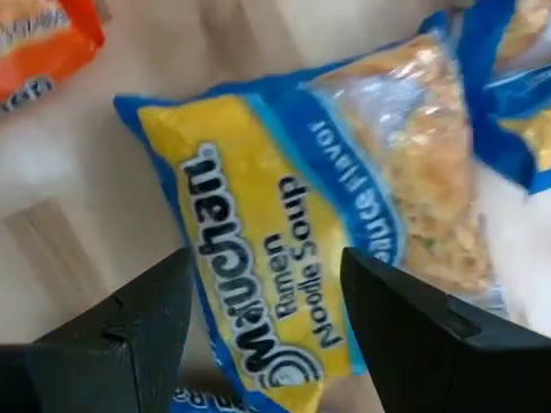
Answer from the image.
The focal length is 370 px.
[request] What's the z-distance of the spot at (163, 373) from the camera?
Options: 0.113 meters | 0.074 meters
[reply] 0.074 meters
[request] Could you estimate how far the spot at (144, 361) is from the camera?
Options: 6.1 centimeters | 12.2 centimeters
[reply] 6.1 centimeters
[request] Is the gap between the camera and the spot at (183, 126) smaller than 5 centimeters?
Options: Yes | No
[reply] No
